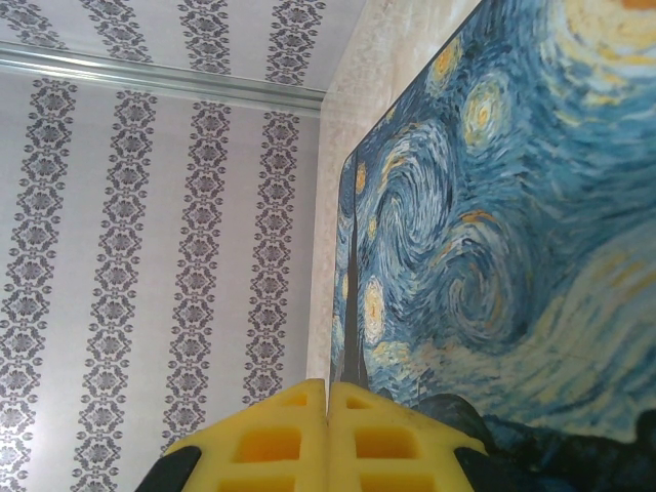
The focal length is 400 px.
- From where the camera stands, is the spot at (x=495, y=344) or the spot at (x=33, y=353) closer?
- The spot at (x=495, y=344).
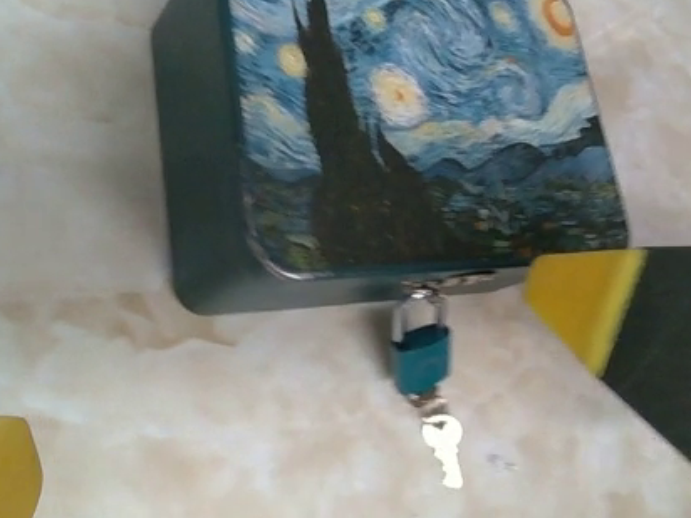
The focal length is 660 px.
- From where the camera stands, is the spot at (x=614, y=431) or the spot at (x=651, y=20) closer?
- The spot at (x=614, y=431).
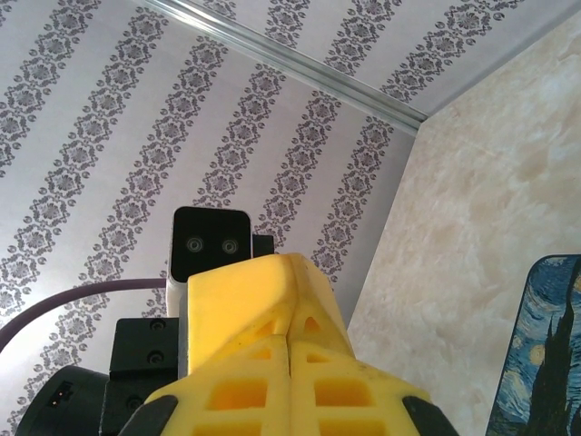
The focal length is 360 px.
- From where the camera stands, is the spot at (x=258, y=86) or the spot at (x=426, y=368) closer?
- The spot at (x=426, y=368).
